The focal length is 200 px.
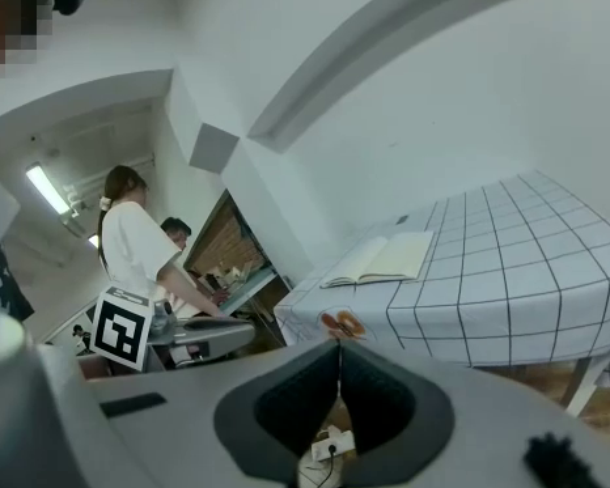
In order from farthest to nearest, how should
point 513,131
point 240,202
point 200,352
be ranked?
point 240,202 → point 513,131 → point 200,352

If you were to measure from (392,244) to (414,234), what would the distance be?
67 mm

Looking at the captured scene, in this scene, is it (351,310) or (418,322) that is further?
(351,310)

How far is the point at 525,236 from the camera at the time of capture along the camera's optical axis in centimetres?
21.5

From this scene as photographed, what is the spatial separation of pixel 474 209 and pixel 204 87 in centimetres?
132.7

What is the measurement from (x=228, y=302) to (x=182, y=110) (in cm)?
116.9

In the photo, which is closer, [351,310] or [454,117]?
[351,310]

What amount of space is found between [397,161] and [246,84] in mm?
783

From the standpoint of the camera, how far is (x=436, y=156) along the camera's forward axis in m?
0.58

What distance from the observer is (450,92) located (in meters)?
0.44

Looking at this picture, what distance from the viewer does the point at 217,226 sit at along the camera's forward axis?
2.16 m

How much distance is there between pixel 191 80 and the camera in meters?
0.82

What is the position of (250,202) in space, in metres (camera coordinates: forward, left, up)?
(1.148, 0.320, 0.241)

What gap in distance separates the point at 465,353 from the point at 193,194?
226.3cm

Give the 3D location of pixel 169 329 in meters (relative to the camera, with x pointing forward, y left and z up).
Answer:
(0.220, 0.171, -0.104)

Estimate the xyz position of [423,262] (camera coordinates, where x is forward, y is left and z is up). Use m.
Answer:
(0.364, -0.244, -0.040)

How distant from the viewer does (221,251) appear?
8.006ft

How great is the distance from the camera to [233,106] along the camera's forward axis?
2.971ft

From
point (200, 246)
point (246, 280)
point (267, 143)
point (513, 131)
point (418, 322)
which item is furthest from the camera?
point (200, 246)

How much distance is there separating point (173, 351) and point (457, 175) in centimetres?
86.8

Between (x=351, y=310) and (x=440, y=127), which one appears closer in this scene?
(x=351, y=310)

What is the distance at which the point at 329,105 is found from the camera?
29.22 inches

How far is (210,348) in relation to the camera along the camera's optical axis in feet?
0.71
